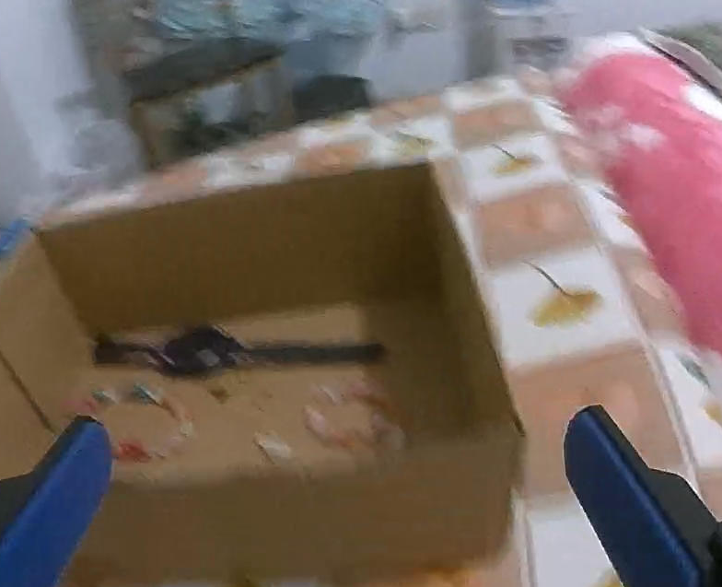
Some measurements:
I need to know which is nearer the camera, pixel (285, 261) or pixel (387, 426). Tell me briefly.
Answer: Pixel (387, 426) is nearer.
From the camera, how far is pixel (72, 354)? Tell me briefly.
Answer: Somewhere near 39.5 centimetres.
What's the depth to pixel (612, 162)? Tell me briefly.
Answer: Around 52.3 centimetres.
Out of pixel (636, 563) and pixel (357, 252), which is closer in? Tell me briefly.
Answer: Going with pixel (636, 563).
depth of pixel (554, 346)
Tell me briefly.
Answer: About 34.4 centimetres.
